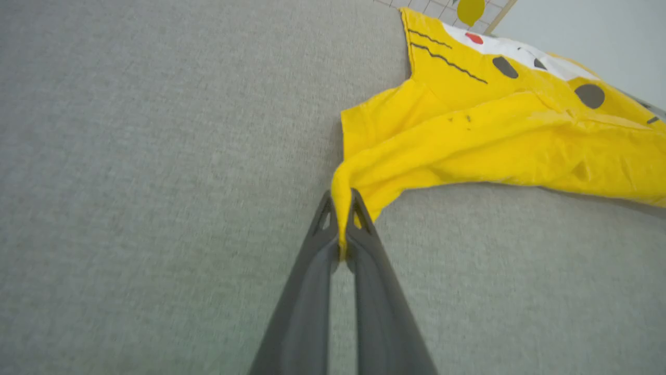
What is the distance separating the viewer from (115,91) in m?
0.146

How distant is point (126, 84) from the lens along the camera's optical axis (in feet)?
0.491

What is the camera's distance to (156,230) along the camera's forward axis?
0.398 feet

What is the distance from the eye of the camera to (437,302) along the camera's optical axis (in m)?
0.137

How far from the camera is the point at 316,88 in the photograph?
18.2 cm

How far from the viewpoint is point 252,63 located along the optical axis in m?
0.179

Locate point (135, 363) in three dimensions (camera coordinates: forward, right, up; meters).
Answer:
(0.101, -0.082, -0.077)

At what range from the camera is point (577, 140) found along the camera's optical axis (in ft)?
0.658

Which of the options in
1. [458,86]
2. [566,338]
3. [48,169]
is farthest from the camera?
[458,86]

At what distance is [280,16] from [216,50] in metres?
0.070

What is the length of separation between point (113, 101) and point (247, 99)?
0.249 feet

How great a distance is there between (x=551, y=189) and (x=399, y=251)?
0.146 m

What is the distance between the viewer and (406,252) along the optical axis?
0.144 m

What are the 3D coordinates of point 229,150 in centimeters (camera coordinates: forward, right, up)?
(14.6, -5.9, 1.6)

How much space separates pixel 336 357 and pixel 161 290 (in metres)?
0.086

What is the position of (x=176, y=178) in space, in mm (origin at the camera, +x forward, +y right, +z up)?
(133, -82, 0)

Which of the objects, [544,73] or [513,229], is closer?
[513,229]

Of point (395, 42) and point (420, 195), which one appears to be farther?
point (395, 42)

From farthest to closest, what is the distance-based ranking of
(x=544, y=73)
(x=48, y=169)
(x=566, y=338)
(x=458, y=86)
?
(x=544, y=73) → (x=458, y=86) → (x=566, y=338) → (x=48, y=169)

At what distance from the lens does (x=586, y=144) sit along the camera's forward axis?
201 millimetres

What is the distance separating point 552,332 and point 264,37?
0.278m

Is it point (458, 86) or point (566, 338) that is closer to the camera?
point (566, 338)
